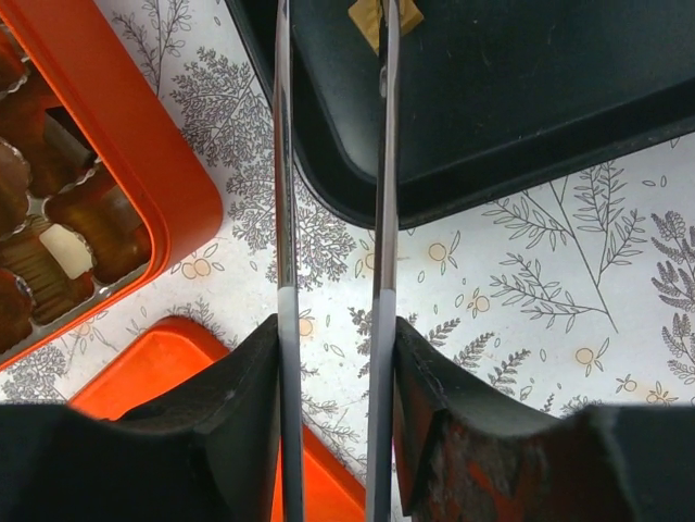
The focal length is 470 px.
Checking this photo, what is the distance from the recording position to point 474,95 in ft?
0.639

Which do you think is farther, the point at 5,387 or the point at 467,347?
the point at 5,387

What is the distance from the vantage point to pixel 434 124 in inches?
7.92

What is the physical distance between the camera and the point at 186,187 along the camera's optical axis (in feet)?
0.669

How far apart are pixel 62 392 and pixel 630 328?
0.323m

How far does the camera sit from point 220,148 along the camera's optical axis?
0.220 metres

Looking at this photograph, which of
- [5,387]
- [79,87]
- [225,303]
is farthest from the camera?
[5,387]

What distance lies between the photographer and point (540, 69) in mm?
188

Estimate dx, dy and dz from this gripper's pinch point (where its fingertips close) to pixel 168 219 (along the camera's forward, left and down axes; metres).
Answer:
(0.033, 0.067, -0.036)

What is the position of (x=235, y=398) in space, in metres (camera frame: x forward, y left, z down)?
(0.081, 0.020, 0.024)

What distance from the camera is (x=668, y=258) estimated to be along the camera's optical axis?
0.674 feet

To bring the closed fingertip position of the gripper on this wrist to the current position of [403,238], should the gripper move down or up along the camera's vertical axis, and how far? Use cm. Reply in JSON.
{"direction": "up", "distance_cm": 3.0}

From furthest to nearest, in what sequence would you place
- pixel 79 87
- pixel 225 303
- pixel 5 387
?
pixel 5 387 → pixel 225 303 → pixel 79 87

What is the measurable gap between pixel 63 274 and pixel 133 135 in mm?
92

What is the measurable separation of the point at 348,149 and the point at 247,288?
3.51 inches

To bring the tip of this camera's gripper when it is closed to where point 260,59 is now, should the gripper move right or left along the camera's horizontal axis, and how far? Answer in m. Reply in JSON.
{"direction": "left", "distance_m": 0.030}

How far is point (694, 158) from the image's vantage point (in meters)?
0.191

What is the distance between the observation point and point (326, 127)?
0.205m

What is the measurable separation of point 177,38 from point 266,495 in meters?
0.191

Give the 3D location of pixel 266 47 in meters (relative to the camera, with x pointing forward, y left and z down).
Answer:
(0.181, 0.031, -0.082)

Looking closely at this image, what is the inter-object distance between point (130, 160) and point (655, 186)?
21.1 cm

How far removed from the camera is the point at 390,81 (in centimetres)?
13.0

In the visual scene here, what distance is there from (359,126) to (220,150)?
0.067m

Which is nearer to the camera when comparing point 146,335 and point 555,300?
point 555,300

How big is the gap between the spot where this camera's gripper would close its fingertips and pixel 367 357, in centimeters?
10.3

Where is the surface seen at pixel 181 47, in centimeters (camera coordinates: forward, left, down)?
(20.7, 7.4, -9.5)

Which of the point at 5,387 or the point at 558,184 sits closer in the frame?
the point at 558,184
